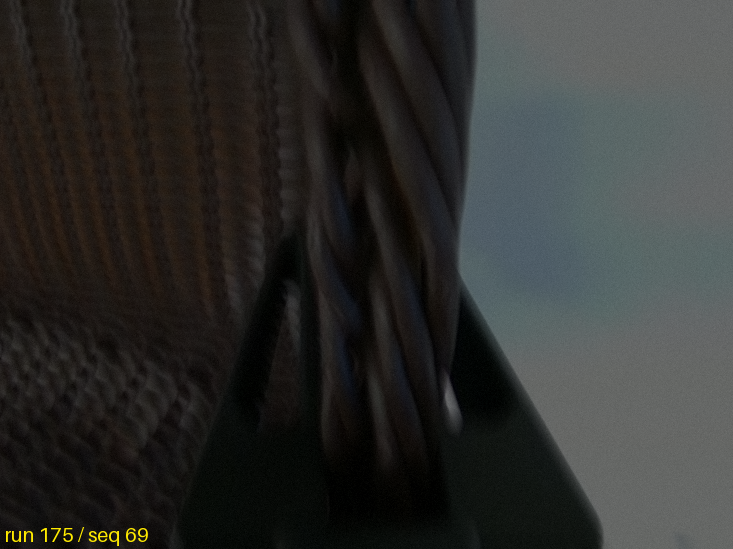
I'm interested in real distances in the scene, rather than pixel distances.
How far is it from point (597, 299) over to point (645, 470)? Around 10.2 cm.
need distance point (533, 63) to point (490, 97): It comes to 2.6 cm.
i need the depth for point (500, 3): Roughly 30.2 cm from the viewpoint.
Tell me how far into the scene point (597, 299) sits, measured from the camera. 32.8 cm.
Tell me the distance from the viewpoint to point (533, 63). That's 30.4 cm.
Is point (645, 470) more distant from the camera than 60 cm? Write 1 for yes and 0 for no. 0
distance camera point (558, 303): Somewhere near 33.8 cm.
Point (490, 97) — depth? Approximately 31.8 cm.
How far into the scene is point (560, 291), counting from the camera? Its depth is about 33.5 cm.
